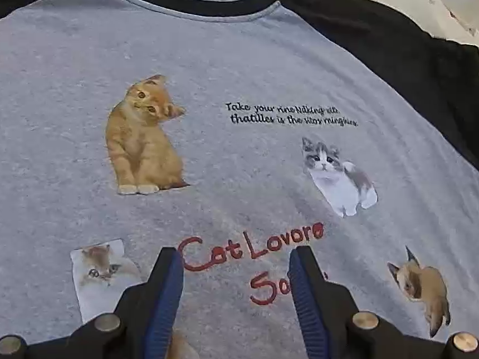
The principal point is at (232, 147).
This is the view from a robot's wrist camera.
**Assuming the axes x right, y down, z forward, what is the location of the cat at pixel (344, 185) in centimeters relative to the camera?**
[7.2, 1.3, 22.3]

